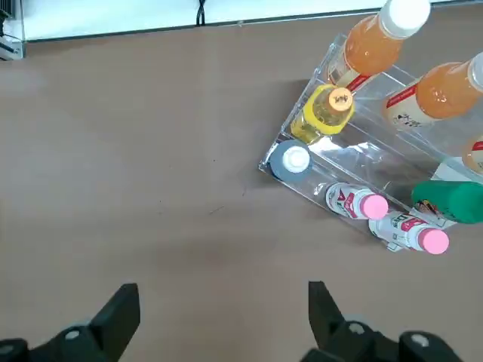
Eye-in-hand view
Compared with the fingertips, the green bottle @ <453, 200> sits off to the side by 12.8 in right.
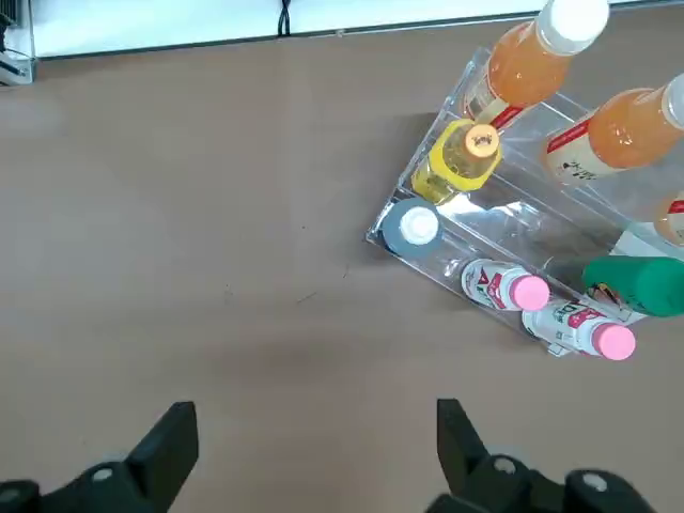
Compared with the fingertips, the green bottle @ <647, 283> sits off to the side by 12.9 in right.
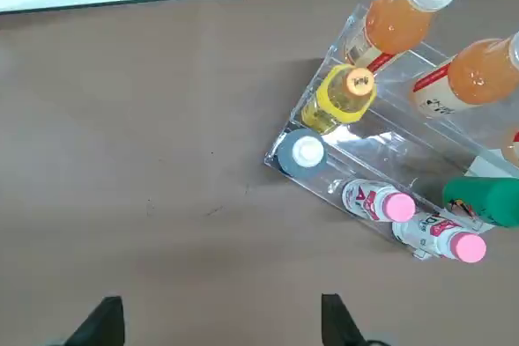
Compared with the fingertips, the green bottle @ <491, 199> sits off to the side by 12.8 in right.
